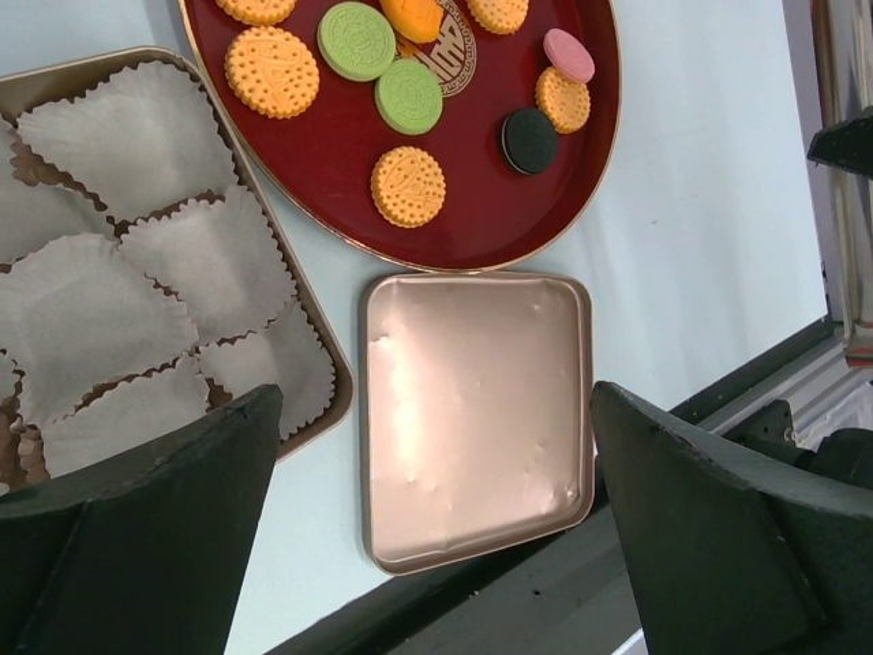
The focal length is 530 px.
With x counting up from the image's left edge, would assigning the orange cookie located at <270, 68>'s x to the black cookie located at <528, 137> by mistake give an x that is too large or too small?
Too small
Suppose the picture is mirrored left-to-right. Is the orange cookie located at <270, 68> then to the left or right of the black cookie located at <528, 137>?
Right
